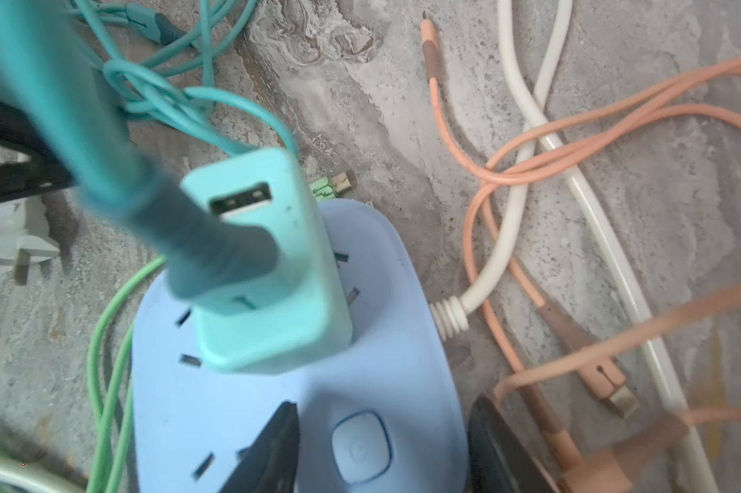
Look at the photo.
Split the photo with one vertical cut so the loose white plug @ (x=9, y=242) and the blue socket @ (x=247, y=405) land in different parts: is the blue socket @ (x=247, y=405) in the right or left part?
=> Right
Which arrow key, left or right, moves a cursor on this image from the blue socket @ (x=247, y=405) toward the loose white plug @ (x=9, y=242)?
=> Left
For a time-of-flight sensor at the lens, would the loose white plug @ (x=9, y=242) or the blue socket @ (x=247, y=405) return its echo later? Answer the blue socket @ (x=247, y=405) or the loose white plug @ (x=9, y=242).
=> The loose white plug
